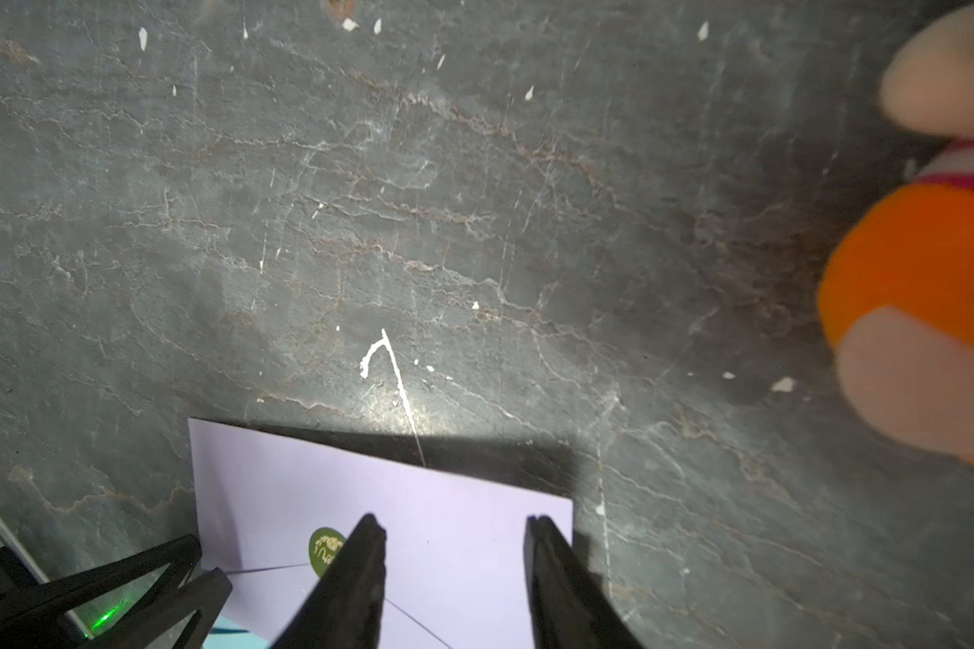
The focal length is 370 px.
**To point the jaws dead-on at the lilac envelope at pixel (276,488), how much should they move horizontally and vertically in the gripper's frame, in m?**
It's 0.100 m left and 0.077 m down.

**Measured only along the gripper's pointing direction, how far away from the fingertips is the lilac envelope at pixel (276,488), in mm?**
Something like 78 mm.

